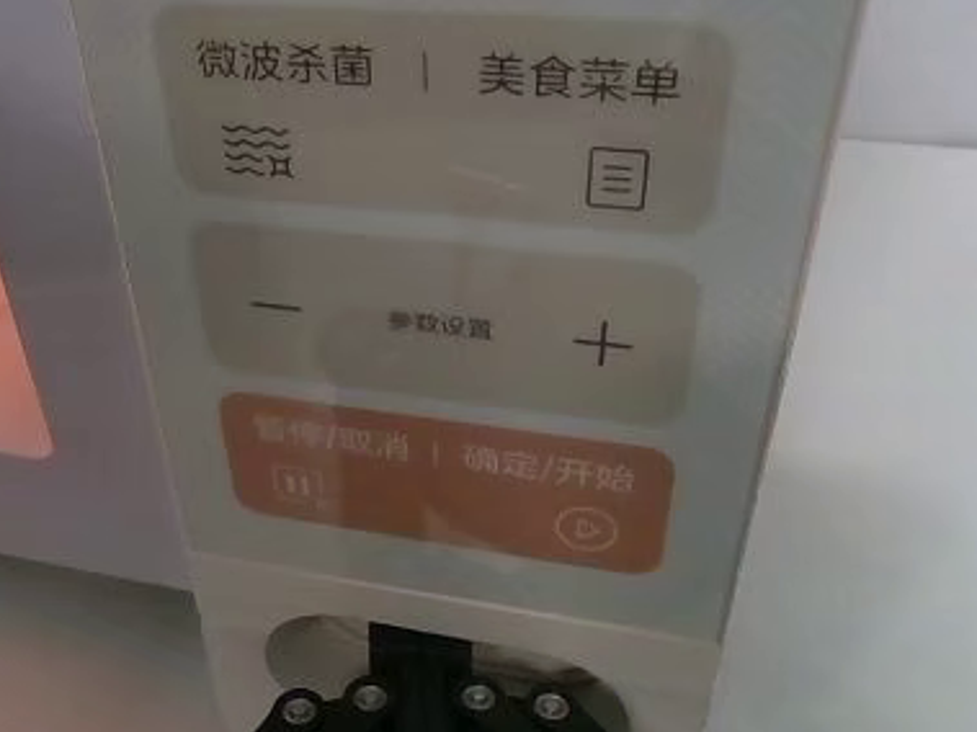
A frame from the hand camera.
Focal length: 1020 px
**Question:** what length is the orange-pink rectangular key at column 442, row 488
No need to be exact. Write numbers in words.
**Answer:** six centimetres

**Question:** Along the viewing direction, how far away is the wide cream pill-shaped button at column 315, row 655? No need to be exact. Write numbers in words.
**Answer:** seventeen centimetres

